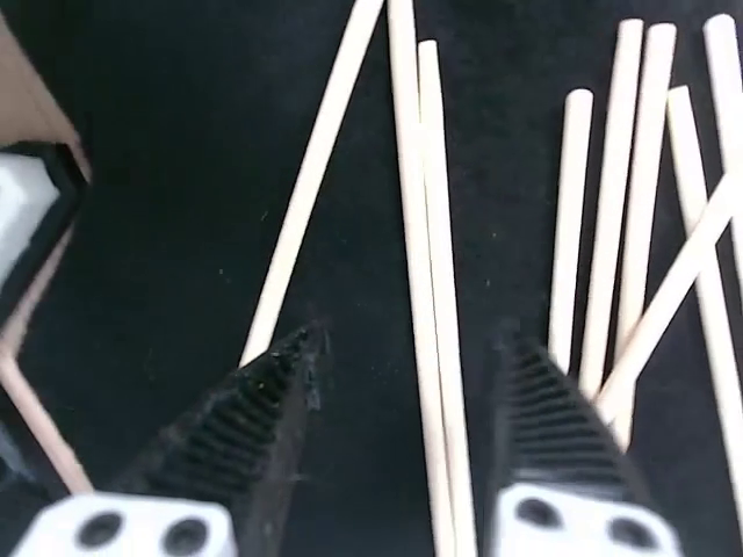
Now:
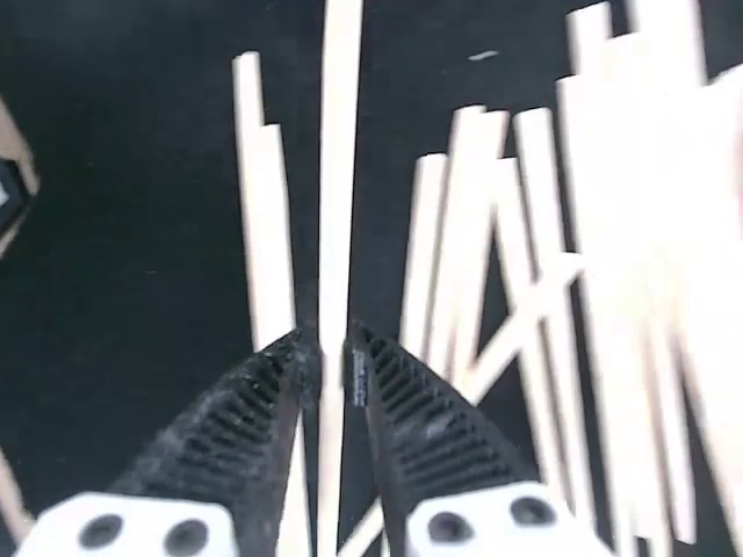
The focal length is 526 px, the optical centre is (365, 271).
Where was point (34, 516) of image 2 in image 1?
hidden
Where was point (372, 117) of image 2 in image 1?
[499, 44]
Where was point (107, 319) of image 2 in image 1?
[188, 328]
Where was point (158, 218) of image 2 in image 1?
[236, 203]
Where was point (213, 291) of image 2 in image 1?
[308, 287]
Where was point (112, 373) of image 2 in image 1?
[199, 388]
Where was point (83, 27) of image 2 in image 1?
out of view
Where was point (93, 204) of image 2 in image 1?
[159, 192]
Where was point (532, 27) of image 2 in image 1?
out of view
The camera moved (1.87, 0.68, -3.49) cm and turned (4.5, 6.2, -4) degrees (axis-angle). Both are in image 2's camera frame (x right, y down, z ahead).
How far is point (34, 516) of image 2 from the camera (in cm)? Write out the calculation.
Match in image 1: hidden, so can't triangulate
Estimated depth: about 17.9 cm
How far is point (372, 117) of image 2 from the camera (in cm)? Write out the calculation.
Match in image 1: (499, 44)
Lens distortion: small
Without the rotation = (499, 44) rotated by (-4.5, -6.2, 4) degrees = (450, 103)
Shift in x = 450 - 372 = 78 px
Pixels from centre = 450 - 365 = 85 px
Depth = (focal length * move right - pixels from centre * move ahead) / shift = (526 * 1.87 - 85 * (-3.49)) / 78 = (983.62 - (-296.65)) / 78 = 1280.27 / 78 = 16.4 cm
